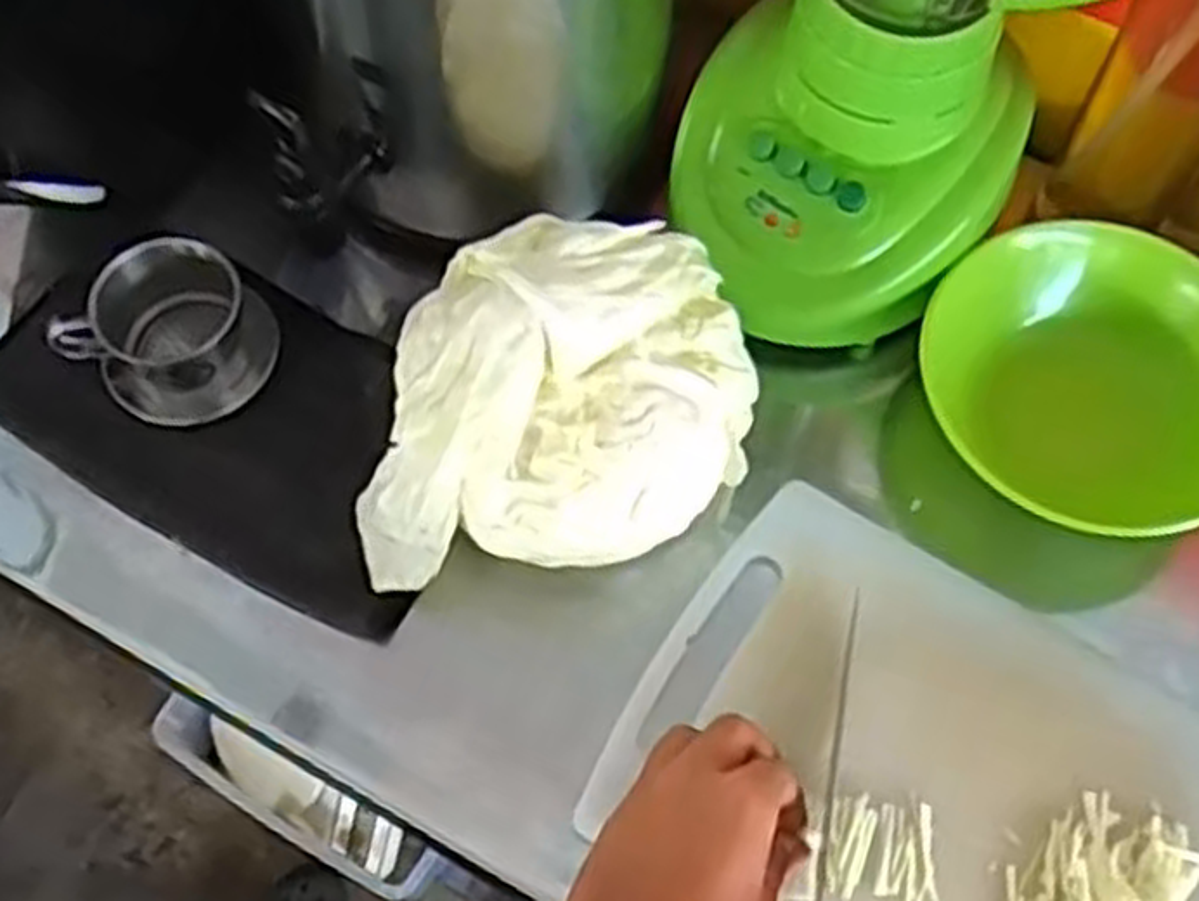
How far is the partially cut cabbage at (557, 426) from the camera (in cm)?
60.7
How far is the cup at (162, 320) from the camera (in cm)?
64.9
